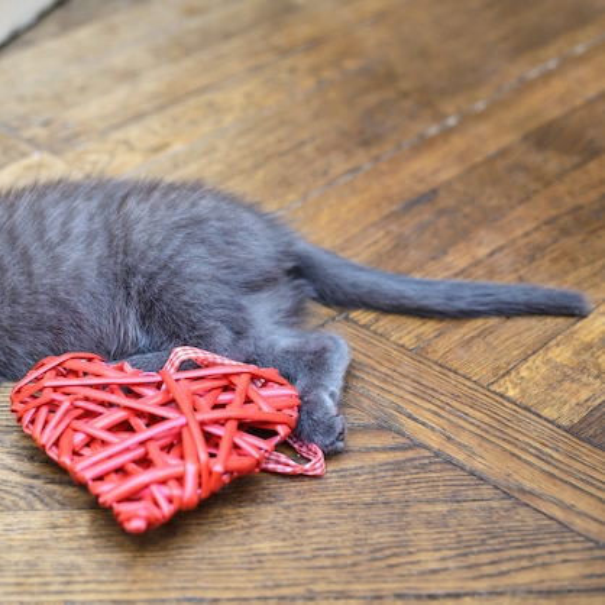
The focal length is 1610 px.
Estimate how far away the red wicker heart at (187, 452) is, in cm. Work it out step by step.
Edges: (35, 444), (313, 444)
True size: about 11.6 cm
Size in the image = 313 - 35 = 278 px
Distance = focal length * true size / size in the image = 1610 * 11.6 / 278 = 67.2 cm
